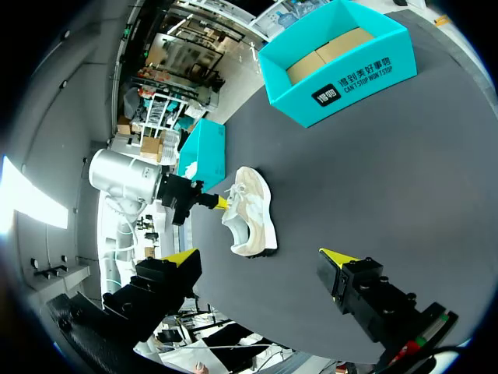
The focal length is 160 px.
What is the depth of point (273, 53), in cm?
40.8
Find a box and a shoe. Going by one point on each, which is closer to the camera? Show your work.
Box: at (149, 151), depth ≈ 237.1 cm
Shoe: at (246, 217), depth ≈ 42.6 cm
Depths: 42.6 < 237.1
Closer to the camera: shoe
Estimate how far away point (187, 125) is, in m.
3.524
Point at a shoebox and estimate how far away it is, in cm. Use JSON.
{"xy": [201, 163], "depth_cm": 64.7}
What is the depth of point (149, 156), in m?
2.455
